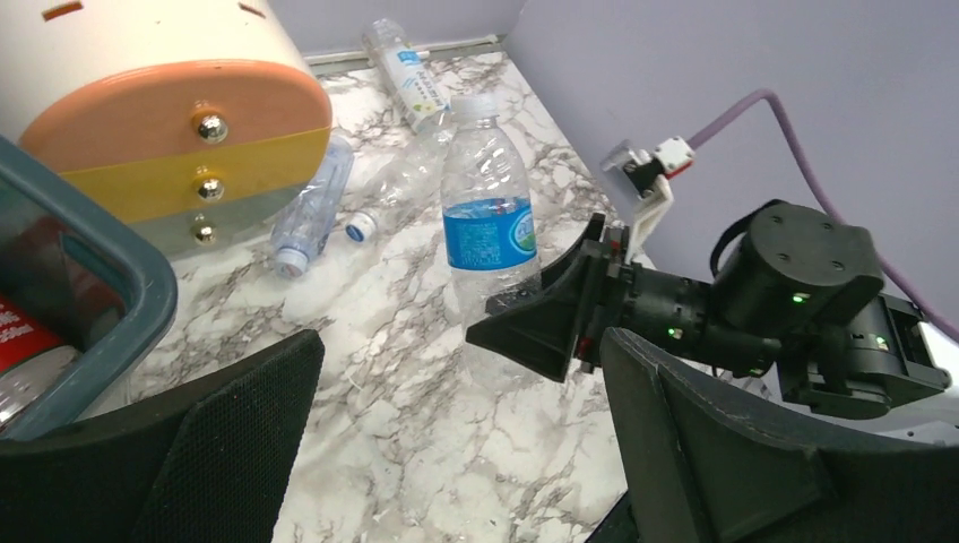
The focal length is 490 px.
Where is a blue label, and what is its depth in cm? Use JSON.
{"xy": [491, 236], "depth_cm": 33.4}
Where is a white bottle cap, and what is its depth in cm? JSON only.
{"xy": [361, 226], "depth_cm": 56.5}
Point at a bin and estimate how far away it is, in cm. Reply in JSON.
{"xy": [88, 277], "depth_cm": 17.9}
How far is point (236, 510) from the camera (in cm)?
9.8
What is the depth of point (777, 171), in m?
0.722
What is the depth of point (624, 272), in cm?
31.0
